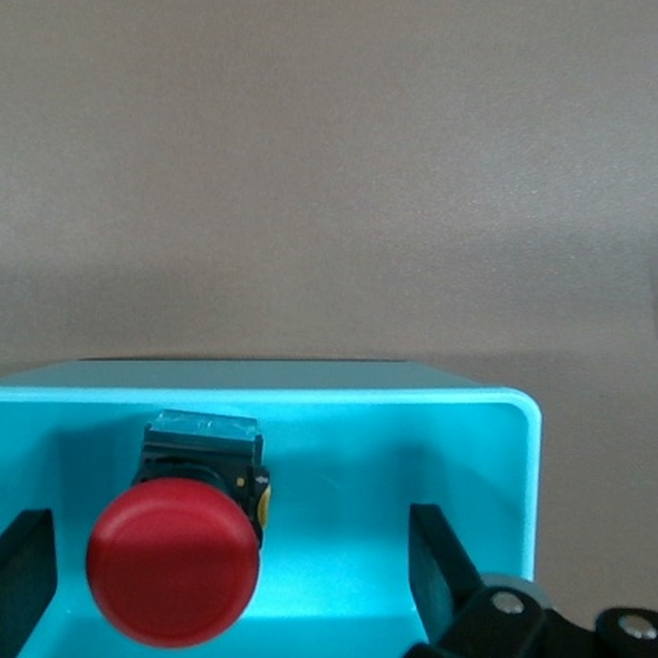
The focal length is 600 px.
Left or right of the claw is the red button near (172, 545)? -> left
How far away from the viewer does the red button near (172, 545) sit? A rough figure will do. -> 14 centimeters
